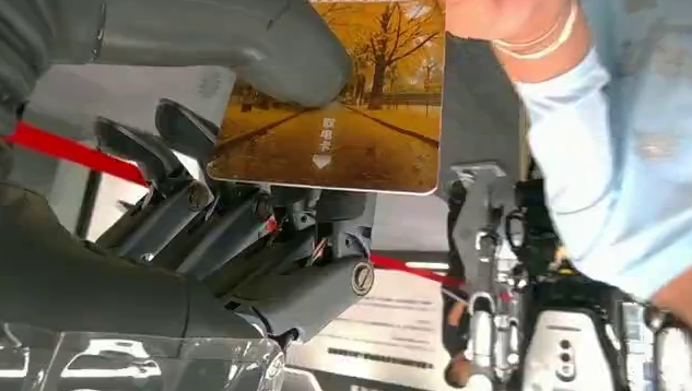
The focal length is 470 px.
> Give the depth of the spot at pixel (x=570, y=390) relative to the camera.
A) 238 centimeters B) 104 centimeters C) 359 centimeters D) 157 centimeters
D)
> Between the spot at pixel (x=570, y=390) and the spot at pixel (x=447, y=167), what's the distance?
A) 222 centimeters B) 422 centimeters
A)
> Find the depth of the spot at pixel (x=574, y=332).
A) 101 centimeters B) 162 centimeters C) 259 centimeters D) 63 centimeters
B)
> Check whether the distance from the camera to the spot at pixel (x=560, y=388) exceeds 400 centimeters.
A) No B) Yes
A)
> Find the real distance, not the image one, between the spot at pixel (x=562, y=358) and the spot at pixel (x=574, y=332).
A) 10 centimeters B) 5 centimeters
A)
> what depth is the spot at pixel (x=447, y=167) at
A) 227 centimeters B) 362 centimeters
B)
